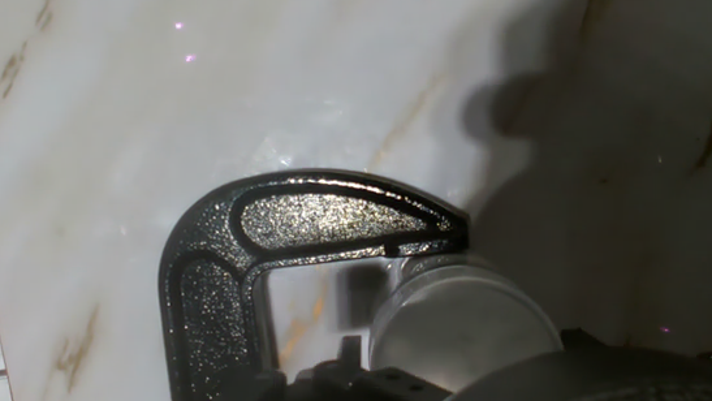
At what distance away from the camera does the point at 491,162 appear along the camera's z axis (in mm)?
267

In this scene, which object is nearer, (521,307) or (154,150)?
(521,307)

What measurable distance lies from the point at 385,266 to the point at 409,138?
59 millimetres

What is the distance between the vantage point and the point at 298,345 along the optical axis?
0.27 m

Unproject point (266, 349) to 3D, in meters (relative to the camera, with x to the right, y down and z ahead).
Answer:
(-0.040, 0.067, 0.265)

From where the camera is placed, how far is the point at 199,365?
262 millimetres

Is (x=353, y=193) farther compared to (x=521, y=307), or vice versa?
(x=353, y=193)

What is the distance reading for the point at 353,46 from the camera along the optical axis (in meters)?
0.27

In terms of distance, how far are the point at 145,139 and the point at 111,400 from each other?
12.3 cm

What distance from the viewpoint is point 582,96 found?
0.26m

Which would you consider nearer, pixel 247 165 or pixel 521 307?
pixel 521 307

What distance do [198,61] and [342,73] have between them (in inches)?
2.59

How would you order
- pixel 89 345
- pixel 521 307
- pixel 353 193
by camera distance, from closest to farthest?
pixel 521 307 → pixel 353 193 → pixel 89 345

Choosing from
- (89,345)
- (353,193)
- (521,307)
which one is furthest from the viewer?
(89,345)

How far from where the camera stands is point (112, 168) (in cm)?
27.3

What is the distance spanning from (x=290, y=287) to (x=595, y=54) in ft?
0.57

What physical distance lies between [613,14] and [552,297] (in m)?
0.13

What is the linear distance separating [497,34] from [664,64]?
0.245 ft

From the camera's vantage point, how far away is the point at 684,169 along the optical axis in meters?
0.26

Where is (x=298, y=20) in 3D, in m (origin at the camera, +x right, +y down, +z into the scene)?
(-0.026, -0.081, 0.267)

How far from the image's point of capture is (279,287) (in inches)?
10.70

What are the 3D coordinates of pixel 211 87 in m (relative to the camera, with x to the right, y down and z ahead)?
(-0.066, -0.051, 0.269)

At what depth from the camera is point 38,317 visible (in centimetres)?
27.8
